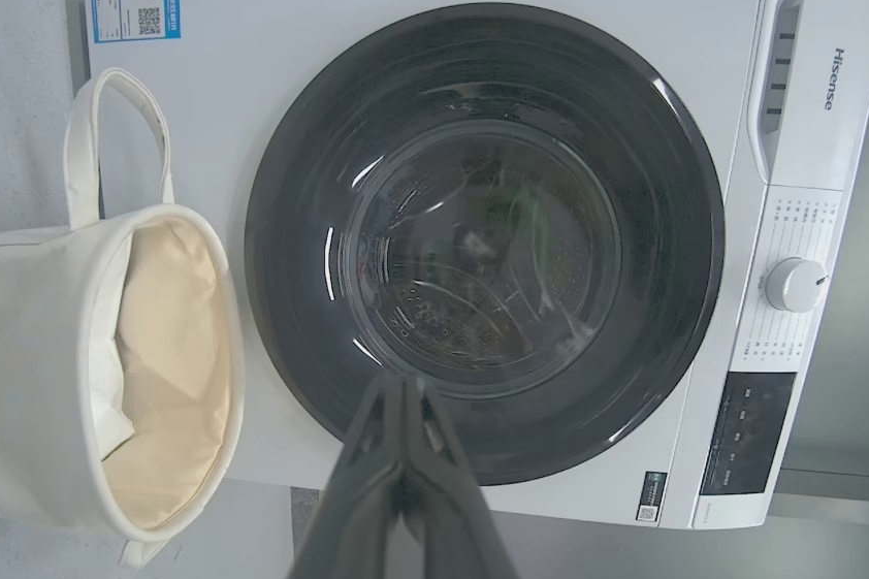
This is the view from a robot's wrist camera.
Is the measured width of the knob below 10 centimeters?
yes
Seen from the wrist camera, is moving the knob toward the washing machine near (513, 167) a move to the right or to the left?
left
To place the knob at the washing machine near (513, 167), would a person move it down or up in the picture?
up
